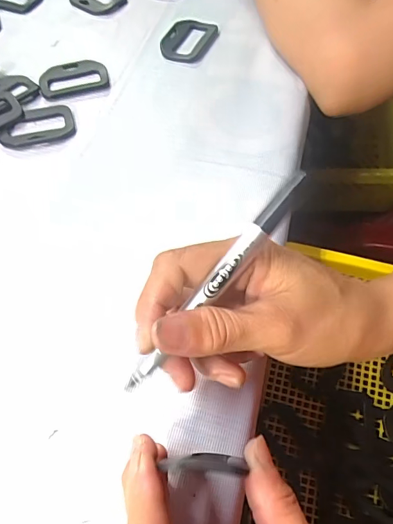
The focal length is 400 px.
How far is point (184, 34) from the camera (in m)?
0.372
